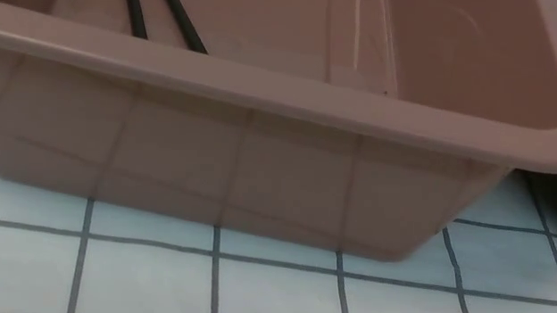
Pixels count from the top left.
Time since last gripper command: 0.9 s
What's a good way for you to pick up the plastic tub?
I should grip it firmly by the rim and keep it level so nothing inside slides around.
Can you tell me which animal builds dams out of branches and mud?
Beavers build dams out of branches and mud.
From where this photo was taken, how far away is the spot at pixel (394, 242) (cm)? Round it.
30
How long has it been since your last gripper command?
It has been 0.9 seconds since my last gripper command.
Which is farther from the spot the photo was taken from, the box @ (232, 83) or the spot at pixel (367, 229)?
spot at pixel (367, 229)
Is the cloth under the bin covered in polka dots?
No, it has a grid pattern.
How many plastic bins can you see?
I can see one plastic bin.
